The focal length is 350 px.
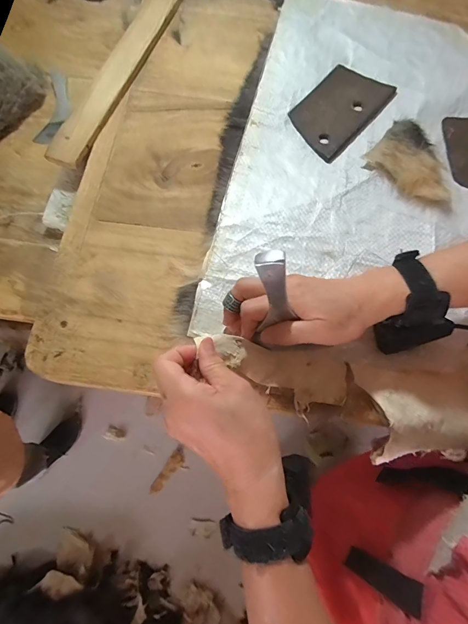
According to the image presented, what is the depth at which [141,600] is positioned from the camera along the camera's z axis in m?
1.099

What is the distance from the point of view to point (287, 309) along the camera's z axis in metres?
0.317

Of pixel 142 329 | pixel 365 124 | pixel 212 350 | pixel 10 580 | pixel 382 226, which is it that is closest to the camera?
pixel 212 350

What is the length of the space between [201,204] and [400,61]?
1.271 feet

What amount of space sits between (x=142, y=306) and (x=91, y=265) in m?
0.082

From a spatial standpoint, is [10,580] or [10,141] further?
[10,580]

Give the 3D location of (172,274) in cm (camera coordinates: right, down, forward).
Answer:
(-7.2, -4.3, 40.6)

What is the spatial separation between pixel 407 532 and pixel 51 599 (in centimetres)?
115.0

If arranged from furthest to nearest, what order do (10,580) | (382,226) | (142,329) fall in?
(10,580)
(382,226)
(142,329)

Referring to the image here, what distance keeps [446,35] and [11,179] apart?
2.261 ft

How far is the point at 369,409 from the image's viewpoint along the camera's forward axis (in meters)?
0.357

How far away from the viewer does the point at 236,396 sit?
0.879 ft

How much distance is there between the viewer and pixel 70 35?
0.597 metres

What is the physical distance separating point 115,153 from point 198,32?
10.33 inches

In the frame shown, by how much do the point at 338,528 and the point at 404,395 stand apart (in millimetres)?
380

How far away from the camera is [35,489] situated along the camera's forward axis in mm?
1165

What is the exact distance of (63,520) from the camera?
1.186 meters

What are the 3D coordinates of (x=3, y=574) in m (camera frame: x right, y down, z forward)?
(-0.748, 0.852, 1.120)

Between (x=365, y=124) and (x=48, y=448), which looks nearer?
(x=365, y=124)

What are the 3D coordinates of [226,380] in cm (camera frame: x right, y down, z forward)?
(-0.6, 5.6, 28.5)

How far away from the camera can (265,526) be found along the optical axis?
24.8cm

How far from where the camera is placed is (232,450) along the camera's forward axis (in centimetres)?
26.0

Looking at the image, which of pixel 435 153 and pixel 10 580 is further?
pixel 10 580
